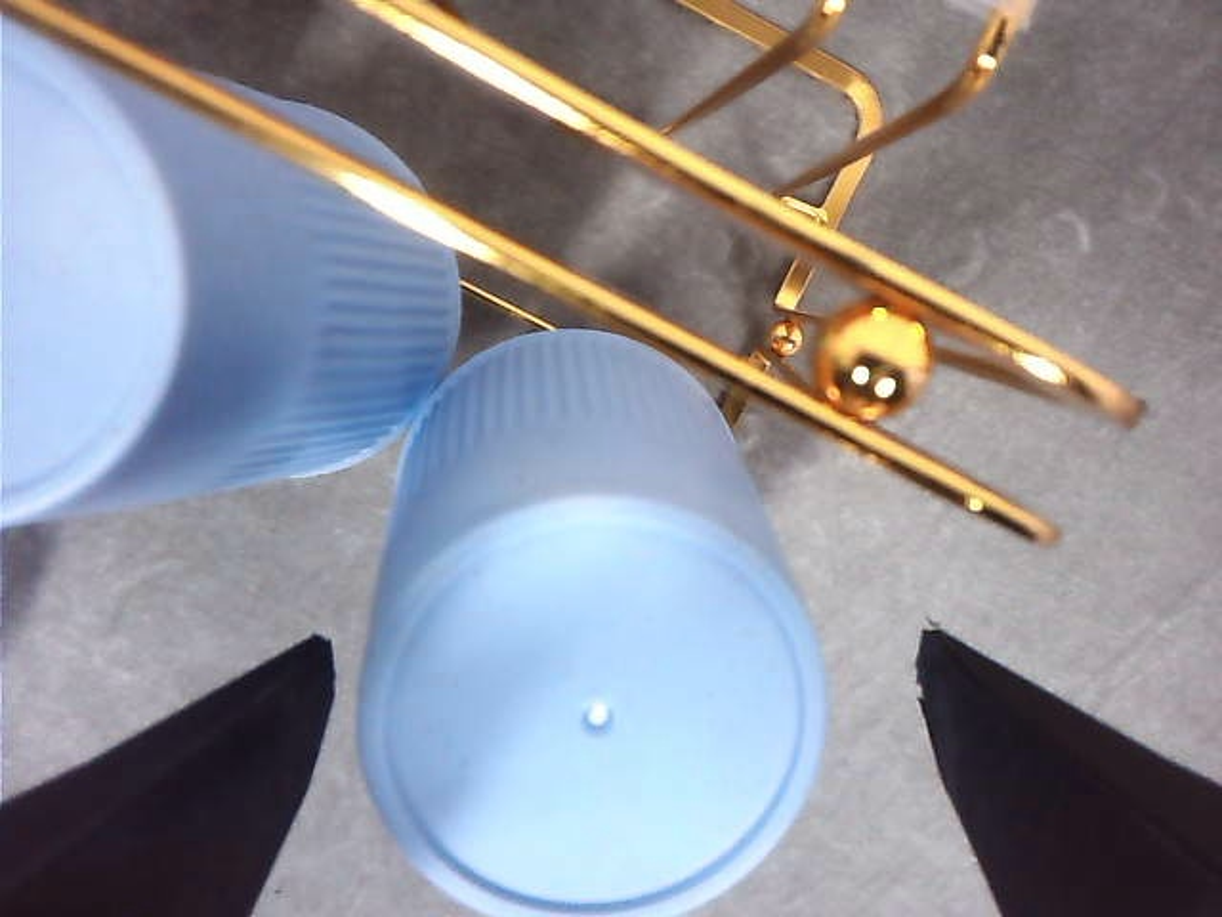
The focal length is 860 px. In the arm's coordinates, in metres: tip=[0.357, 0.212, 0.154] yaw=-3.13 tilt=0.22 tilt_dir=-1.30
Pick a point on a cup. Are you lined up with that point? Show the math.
Cup: at (594, 709)
Where the gripper would land: (633, 662)
Gap right in the image ≈ -0.004 m
Gap up in the image ≈ 0.003 m
Image right, in the arm's axes = (cos(yaw), sin(yaw)) = (cos(-3.13), sin(-3.13)) = (-1.000, -0.012)
Image up, in the arm's axes = (-sin(yaw), cos(yaw)) = (0.012, -1.000)
Move = gap right * image right + gap up * image up = -0.004 * (-1.000, -0.012) + 0.003 * (0.012, -1.000) = (0.004, -0.003) m
Target = tip + move = (0.357, 0.212) + (0.004, -0.003) = (0.361, 0.209) m
Distance to move = sqrt(0.004^2 + (-0.003)^2) = 0.005 m
Lined up (within 0.02 m)? 0.005 < 0.02, so yes
